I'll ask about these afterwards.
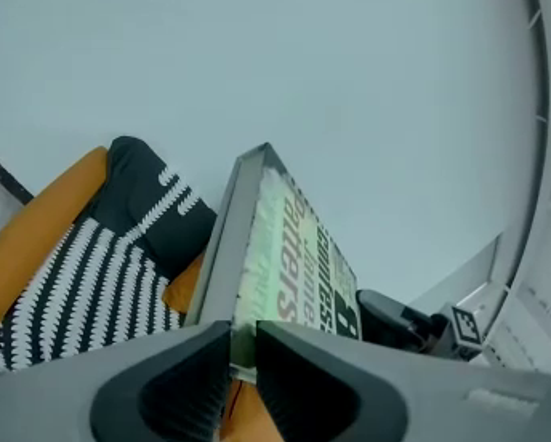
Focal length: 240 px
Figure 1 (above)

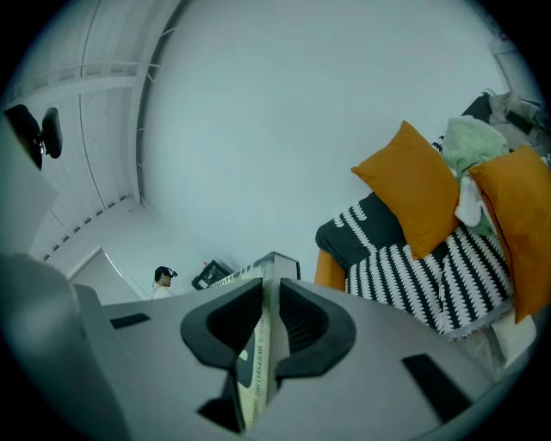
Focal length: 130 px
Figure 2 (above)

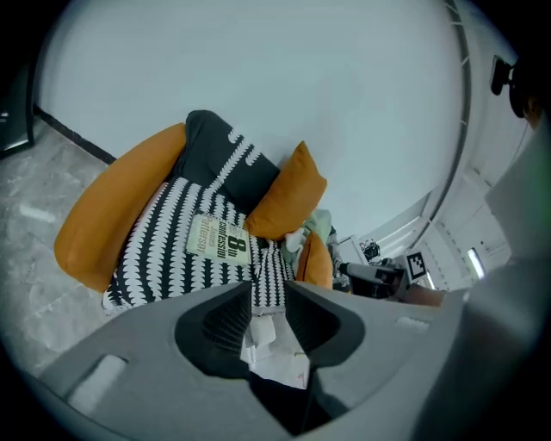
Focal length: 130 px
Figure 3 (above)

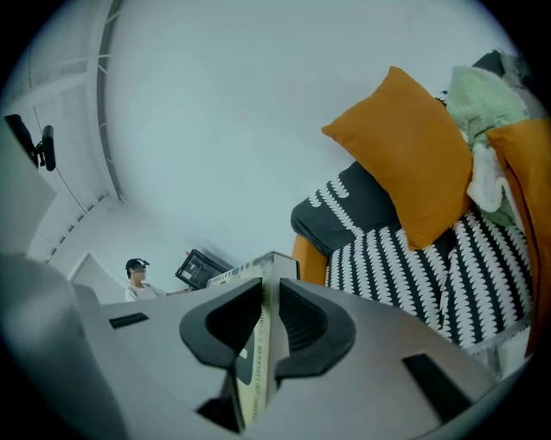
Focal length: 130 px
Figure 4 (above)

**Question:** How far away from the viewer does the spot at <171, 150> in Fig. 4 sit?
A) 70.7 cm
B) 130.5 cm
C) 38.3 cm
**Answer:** A)

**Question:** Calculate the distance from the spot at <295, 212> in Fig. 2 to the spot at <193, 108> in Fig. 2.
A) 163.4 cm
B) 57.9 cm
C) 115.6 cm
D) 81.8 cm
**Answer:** C)

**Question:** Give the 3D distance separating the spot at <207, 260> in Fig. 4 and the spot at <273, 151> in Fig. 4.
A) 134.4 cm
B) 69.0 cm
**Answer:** A)

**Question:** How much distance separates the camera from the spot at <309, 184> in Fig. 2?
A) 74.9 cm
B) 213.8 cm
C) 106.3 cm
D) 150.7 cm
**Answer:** A)

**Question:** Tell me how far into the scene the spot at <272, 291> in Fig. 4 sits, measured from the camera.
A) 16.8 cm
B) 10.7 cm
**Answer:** B)

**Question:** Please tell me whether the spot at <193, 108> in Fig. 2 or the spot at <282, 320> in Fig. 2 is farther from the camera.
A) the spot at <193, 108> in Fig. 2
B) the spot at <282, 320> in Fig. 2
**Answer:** A)

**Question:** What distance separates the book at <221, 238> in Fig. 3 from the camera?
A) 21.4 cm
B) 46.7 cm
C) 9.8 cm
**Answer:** B)

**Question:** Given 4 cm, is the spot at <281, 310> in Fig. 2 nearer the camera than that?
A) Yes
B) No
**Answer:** B)

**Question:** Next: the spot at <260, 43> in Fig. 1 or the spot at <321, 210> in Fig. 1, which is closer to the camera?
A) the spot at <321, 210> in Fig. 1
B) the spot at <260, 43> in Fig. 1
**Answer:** B)

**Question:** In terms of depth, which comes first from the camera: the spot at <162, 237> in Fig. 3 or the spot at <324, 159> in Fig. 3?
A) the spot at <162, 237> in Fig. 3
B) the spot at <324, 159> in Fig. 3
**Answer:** A)

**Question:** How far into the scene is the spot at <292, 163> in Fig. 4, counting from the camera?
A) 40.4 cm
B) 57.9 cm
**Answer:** B)

